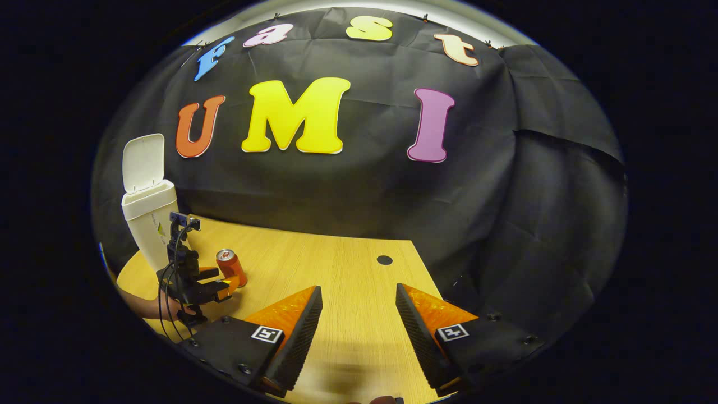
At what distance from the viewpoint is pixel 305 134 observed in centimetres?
49.2

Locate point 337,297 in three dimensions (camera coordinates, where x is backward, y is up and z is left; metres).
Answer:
(-0.411, -0.266, 0.058)

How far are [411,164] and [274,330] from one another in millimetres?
580

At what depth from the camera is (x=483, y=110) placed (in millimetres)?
478

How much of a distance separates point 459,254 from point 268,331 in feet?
2.831

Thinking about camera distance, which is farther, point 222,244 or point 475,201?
point 475,201

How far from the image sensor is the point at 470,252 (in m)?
0.715

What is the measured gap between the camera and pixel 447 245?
2.327ft

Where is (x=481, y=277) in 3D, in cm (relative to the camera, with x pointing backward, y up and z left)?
(-64.3, -37.7, -57.2)

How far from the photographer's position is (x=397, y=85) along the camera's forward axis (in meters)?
0.447

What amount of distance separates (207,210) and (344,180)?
645 millimetres

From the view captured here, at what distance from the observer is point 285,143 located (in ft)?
1.638

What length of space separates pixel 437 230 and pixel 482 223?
22.0 cm

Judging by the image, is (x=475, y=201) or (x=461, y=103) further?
(x=475, y=201)

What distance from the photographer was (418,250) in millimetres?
729

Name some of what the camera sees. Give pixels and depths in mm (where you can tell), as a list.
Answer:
- can [230,266]: 332 mm
- bin [147,219]

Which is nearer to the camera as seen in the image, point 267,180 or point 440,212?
point 267,180

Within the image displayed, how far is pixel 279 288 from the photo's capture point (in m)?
0.404
